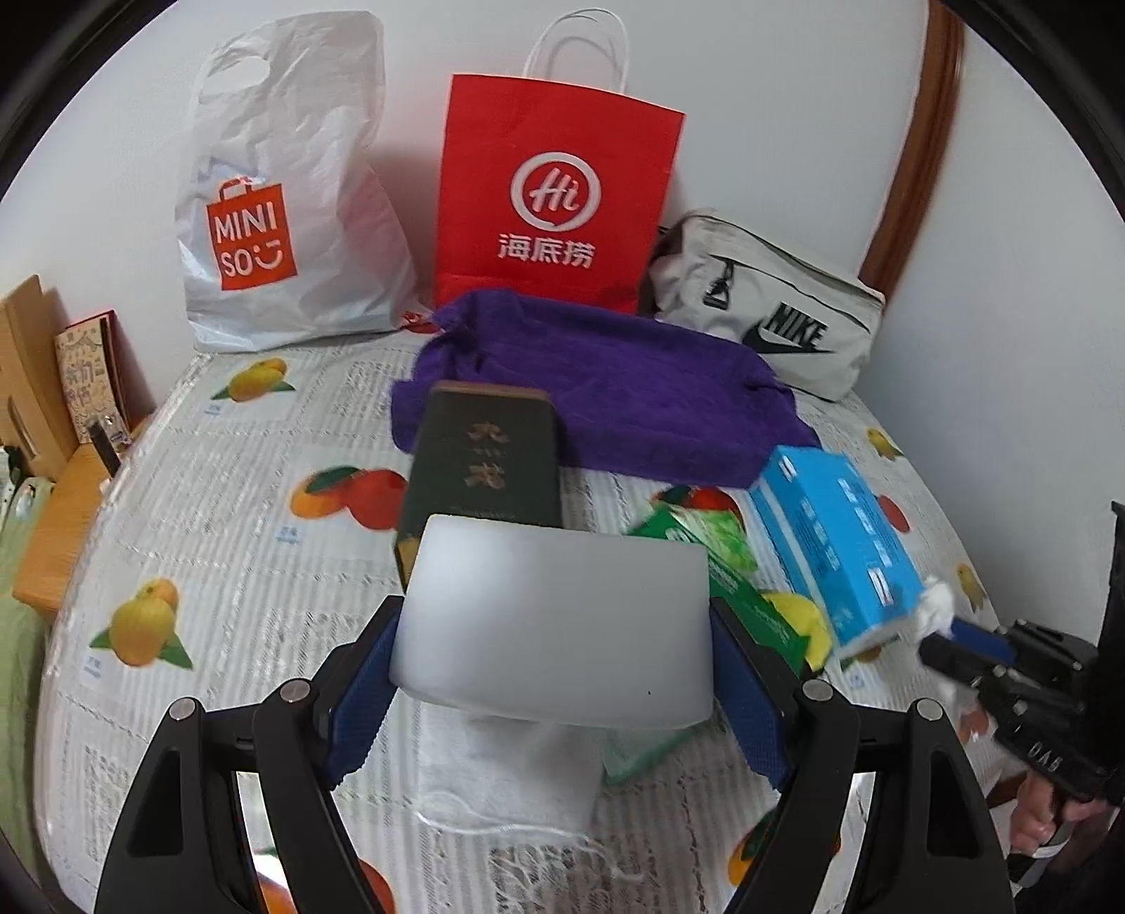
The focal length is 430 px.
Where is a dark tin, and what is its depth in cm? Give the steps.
Pixel: (486, 465)
Endpoints: (408, 484), (559, 477)
Apparent size = sqrt((559 - 408)^2 + (484 - 477)^2) = 151 px
Physical size: about 7.7 cm
Depth = focal length * physical size / apparent size = 430 * 7.7 / 151 = 21.9 cm
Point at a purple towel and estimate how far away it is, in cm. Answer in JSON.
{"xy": [598, 394], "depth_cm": 37.9}
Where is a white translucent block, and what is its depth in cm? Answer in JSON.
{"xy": [553, 626], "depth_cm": 9.9}
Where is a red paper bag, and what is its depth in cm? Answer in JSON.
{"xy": [556, 204], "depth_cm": 35.8}
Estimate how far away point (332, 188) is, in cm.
24.5
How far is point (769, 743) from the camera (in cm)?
6.3
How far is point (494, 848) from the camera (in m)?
0.144
